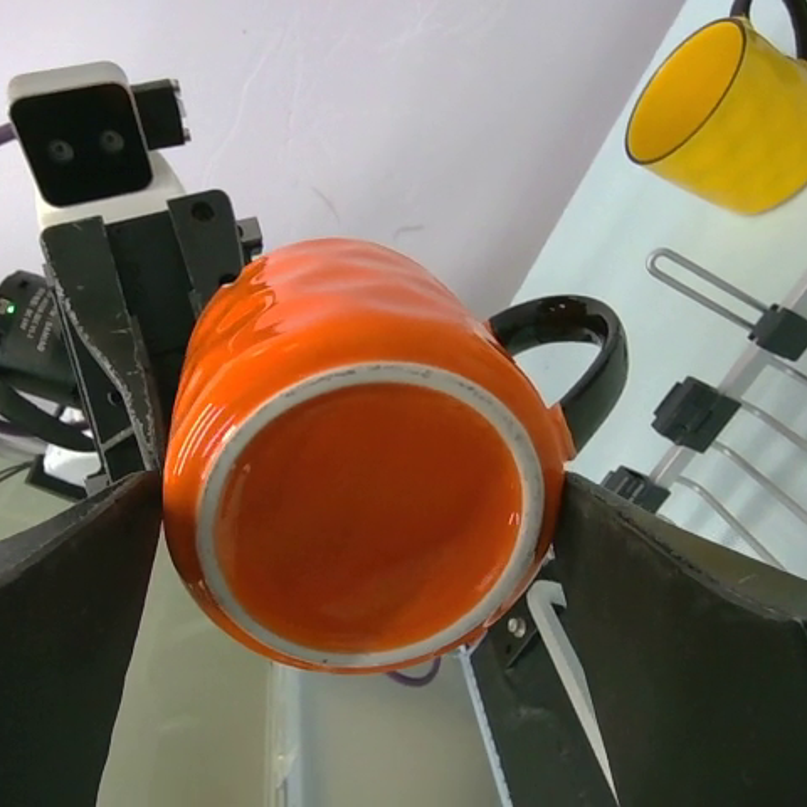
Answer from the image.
<question>Which direction, left or right, must x grow across the image so that the yellow mug at (735, 121) gets a smaller x than the orange mug at (365, 454)?</question>
<answer>left</answer>
<question>Which wording, closer to or farther from, turns 'the orange mug at (365, 454) is ___ the lens than the yellow mug at (735, 121)' into an incorrect statement?</question>
<answer>farther from</answer>
<question>At a constant speed, which of the orange mug at (365, 454) or the yellow mug at (735, 121) would the camera reach sooner if heading straight for it?</question>
<answer>the orange mug</answer>
<question>Cropping away the half of the image with the yellow mug at (735, 121), which half would be kept, left or right?</question>
<answer>left</answer>
